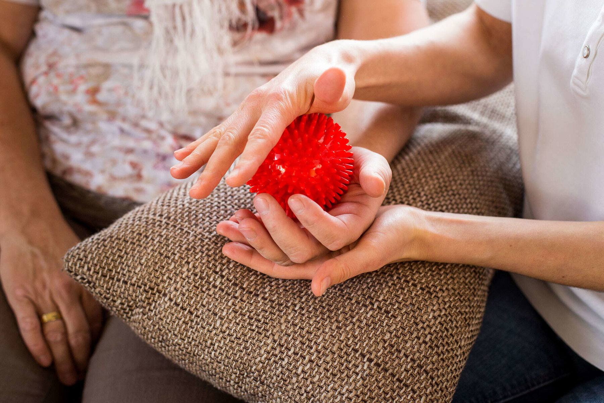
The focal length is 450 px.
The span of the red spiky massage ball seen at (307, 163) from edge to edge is 87 millimetres.
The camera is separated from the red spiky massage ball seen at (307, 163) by 345 millimetres.
